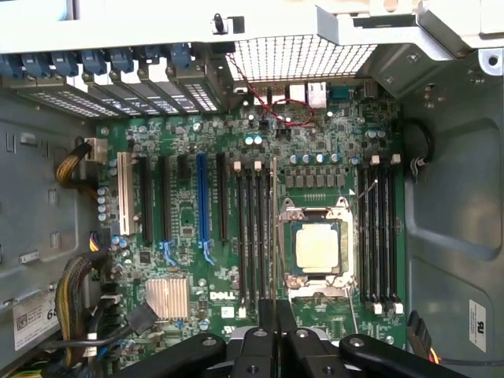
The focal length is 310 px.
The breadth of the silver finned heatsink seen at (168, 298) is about 45 millimetres.
